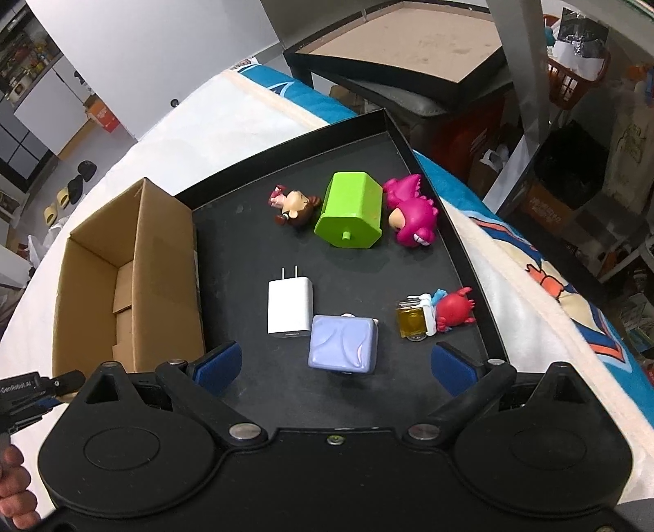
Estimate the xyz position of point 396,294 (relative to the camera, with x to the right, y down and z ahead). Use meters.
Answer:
(0.051, 0.020, 0.254)

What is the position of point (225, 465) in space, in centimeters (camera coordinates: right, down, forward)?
(-2.0, 3.6, 4.6)

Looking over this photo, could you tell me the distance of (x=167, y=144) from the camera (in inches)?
17.22

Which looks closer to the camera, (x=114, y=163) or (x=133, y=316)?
(x=133, y=316)

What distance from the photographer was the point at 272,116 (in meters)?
0.379

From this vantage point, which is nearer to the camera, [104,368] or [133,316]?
[104,368]

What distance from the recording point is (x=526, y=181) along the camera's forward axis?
53.0cm

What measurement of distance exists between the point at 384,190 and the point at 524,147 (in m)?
0.421

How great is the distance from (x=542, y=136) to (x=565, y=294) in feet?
1.263

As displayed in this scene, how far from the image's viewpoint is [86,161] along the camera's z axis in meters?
1.340

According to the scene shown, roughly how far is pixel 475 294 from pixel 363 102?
0.713 metres

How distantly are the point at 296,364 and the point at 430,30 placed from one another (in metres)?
0.644

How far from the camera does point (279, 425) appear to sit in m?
0.232

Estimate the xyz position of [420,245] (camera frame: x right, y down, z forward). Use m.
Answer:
(0.075, -0.023, 0.264)

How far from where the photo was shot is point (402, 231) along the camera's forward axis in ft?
0.797

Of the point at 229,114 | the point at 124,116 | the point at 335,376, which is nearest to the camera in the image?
the point at 335,376

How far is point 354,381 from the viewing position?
0.769 feet

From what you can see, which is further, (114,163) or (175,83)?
(114,163)

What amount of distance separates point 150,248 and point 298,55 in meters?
0.432

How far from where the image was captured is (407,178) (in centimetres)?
25.6

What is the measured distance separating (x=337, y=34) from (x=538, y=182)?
525 mm

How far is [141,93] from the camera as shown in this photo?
3.413 feet

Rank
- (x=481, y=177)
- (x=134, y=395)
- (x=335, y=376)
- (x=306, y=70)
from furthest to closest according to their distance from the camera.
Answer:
(x=481, y=177) > (x=306, y=70) > (x=335, y=376) > (x=134, y=395)
